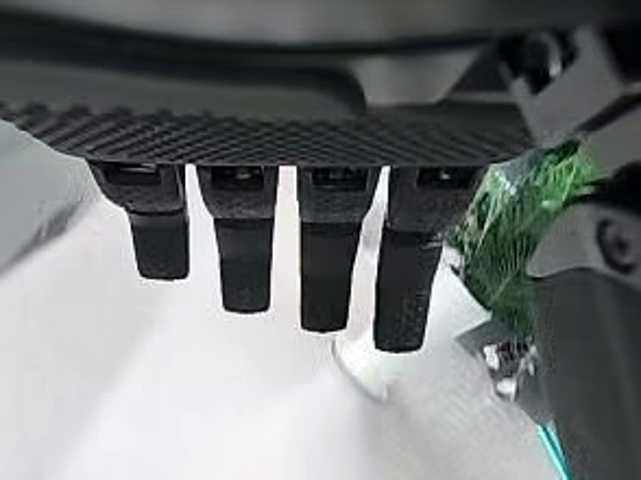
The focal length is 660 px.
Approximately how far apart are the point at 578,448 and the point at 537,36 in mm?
49

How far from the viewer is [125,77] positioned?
64 millimetres

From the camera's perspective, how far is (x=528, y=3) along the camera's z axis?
5.7 cm

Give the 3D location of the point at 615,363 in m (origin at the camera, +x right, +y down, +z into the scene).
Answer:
(0.031, 0.013, 0.070)

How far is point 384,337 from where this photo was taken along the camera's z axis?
177 mm

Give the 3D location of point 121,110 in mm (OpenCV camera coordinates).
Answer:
(-21, -13, 71)

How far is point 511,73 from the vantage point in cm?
6.6

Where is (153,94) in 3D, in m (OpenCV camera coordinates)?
(-0.016, -0.014, 0.066)

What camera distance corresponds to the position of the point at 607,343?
7.0cm

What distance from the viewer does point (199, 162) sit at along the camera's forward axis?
9.6cm

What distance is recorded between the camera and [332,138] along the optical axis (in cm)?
8.3

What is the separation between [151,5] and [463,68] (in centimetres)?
2.8

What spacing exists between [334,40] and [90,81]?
23mm

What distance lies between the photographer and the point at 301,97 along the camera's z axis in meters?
0.067

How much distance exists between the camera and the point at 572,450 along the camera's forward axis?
3.23 inches
